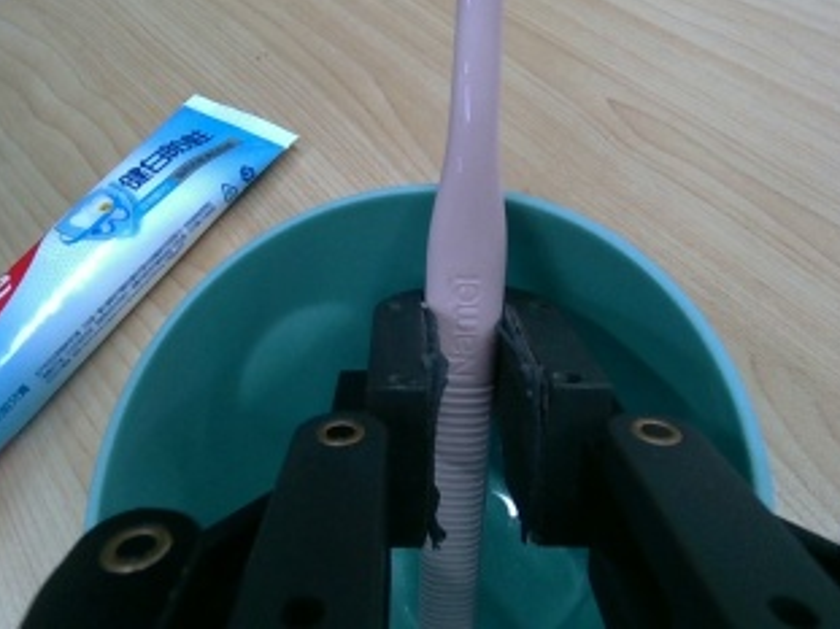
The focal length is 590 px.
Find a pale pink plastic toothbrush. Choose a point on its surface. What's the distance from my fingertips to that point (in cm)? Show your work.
Where the fingertips would meet: at (456, 338), depth ~ 11.2 cm
Pale pink plastic toothbrush: at (468, 298), depth ~ 9.2 cm
Forward = object depth - fingertip depth = 9.2 - 11.2 = -2.0 cm
Right of the fingertips ~ 0.0 cm
Down from the fingertips ~ -0.7 cm
Straight-line distance = sqrt(forward**2 + right**2 + down**2) = sqrt((-2.0)**2 + 0.0**2 + (-0.7)**2) = 2.1 cm
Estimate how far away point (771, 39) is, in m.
0.234
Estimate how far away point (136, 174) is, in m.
0.223
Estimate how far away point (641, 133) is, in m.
0.221
